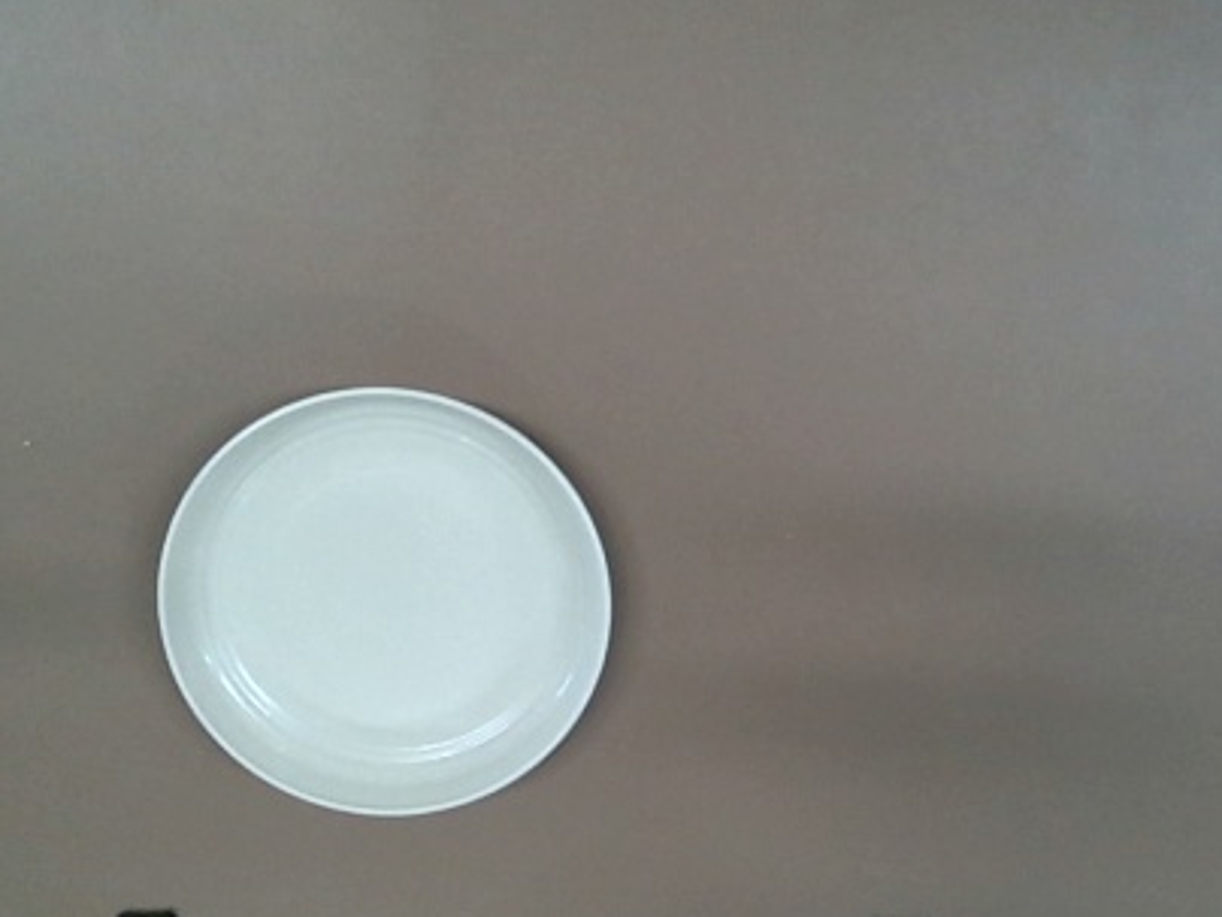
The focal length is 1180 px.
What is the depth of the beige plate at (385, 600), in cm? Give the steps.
Actual size ≈ 20.1 cm
Edges: (158, 602), (612, 602)
Size in pixels = 612 − 158 = 454 px
Depth = focal length × actual size ÷ size in pixels = 1180 × 20.1 ÷ 454 = 52.2 cm
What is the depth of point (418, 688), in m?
0.55
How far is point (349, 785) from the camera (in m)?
0.55
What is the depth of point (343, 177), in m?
0.50
